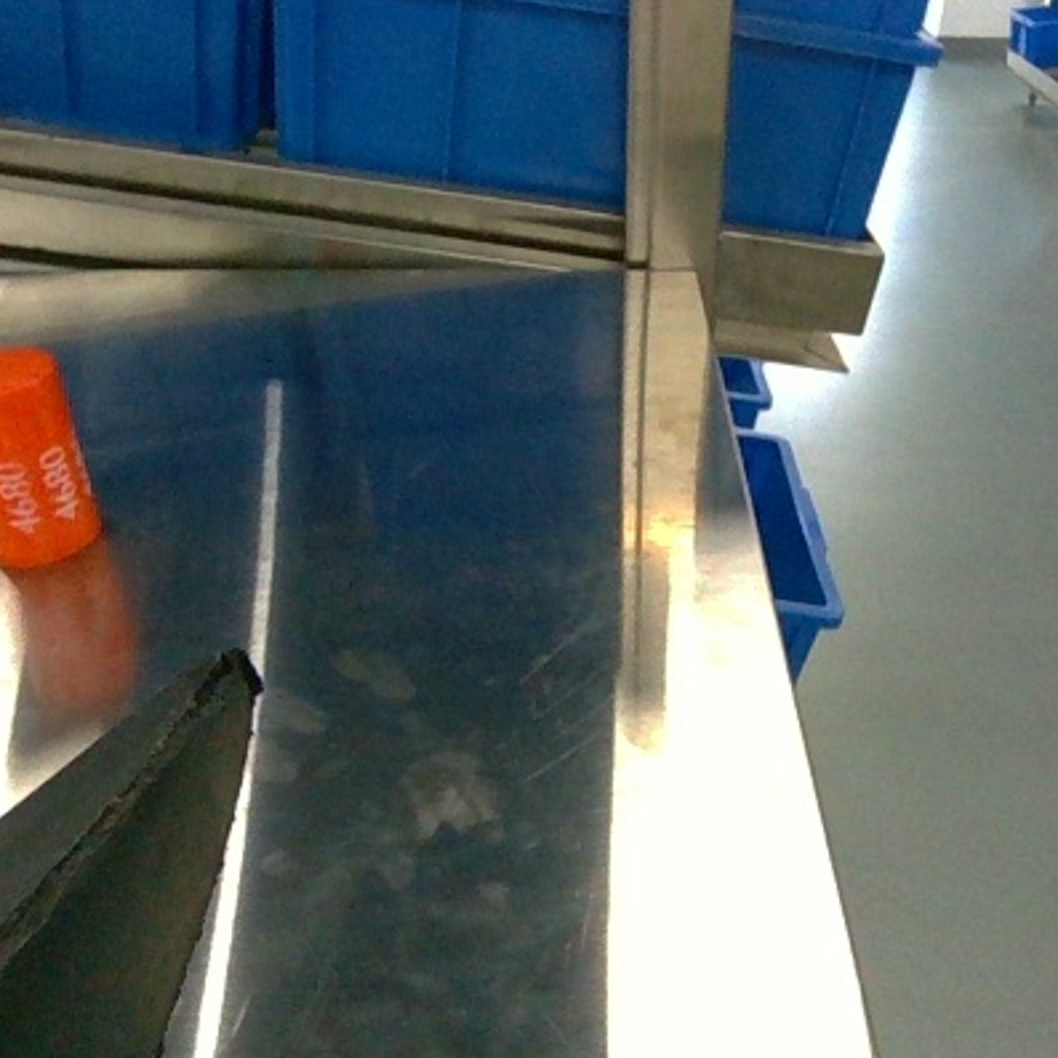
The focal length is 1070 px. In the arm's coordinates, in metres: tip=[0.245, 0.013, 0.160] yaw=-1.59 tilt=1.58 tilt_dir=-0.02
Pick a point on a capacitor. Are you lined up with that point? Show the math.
Capacitor: at (3, 403)
Spot straight below the gripper: below the image
Offset right in the image ~ -0.236 m
Offset up in the image ~ 0.288 m
Image right, in the arm's axes = (cos(yaw), sin(yaw)) = (cos(-1.59), sin(-1.59)) = (-0.019, -1.000)
Image up, in the arm's axes = (-sin(yaw), cos(yaw)) = (1.000, -0.019)
Move = offset right * image right + offset up * image up = -0.236 * (-0.019, -1.000) + 0.288 * (1.000, -0.019) = (0.292, 0.231) m
New position = tip + move = (0.245, 0.013) + (0.292, 0.231) = (0.537, 0.244) m
Distance to move = sqrt(0.292**2 + 0.231**2) = 0.372 m
Lined up (within 0.02 m)? 0.372 >= 0.02, so no
